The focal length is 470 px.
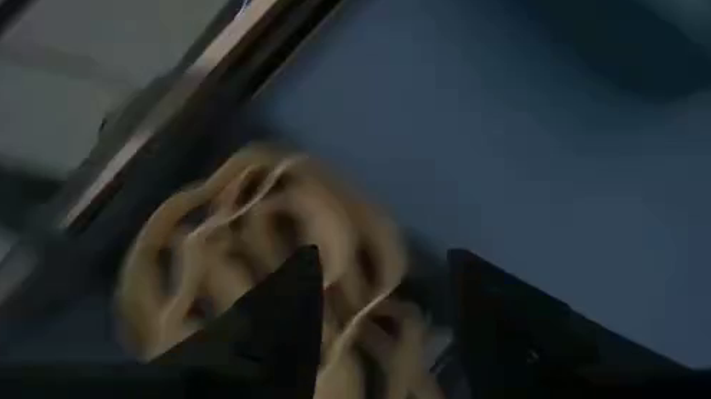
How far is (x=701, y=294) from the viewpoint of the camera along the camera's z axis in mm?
241

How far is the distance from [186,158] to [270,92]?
0.198 feet

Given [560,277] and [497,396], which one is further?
[560,277]

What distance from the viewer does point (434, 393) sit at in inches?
9.18

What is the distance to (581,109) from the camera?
0.254 m

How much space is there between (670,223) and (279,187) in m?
0.204

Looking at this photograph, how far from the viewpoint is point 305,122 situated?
0.262 metres

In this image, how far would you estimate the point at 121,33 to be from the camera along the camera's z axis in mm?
1182

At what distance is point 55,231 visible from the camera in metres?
0.229

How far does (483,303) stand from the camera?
3.35 inches

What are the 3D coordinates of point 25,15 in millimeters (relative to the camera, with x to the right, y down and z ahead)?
(-881, -492, 1200)

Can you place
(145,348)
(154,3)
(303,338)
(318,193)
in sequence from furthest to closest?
(154,3)
(145,348)
(318,193)
(303,338)

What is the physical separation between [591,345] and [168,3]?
1.342m

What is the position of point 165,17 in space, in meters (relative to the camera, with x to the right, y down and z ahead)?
(-0.491, -0.471, 1.180)

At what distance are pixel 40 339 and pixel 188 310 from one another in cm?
9.1

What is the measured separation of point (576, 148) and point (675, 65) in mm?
61

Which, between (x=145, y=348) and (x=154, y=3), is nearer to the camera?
(x=145, y=348)

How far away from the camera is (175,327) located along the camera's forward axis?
225 millimetres

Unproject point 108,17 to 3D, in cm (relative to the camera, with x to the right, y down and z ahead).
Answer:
(-64.7, -47.6, 118.8)

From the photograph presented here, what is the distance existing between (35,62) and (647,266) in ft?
4.682

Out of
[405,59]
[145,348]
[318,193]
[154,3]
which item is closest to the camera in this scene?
[318,193]

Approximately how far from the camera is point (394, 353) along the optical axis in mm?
224

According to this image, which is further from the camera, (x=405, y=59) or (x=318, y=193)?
(x=405, y=59)
